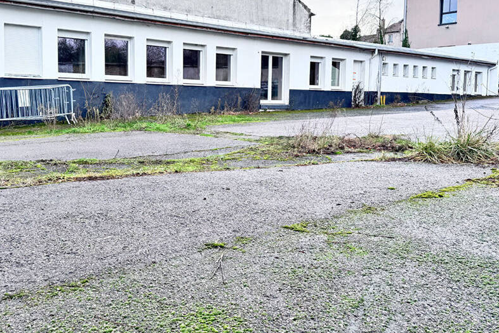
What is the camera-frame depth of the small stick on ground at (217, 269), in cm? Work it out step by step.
Opposite edges: (222, 252), (223, 284)
Physical size parallel to the image plane ≈ 15.9 cm
Size in pixels = √((223 - 222)² + (284 - 252)²) = 32 px
Focal length ≈ 450 px
Distance from the camera = focal length × physical size / size in pixels = 450 × 15.9 / 32 = 223.6 cm
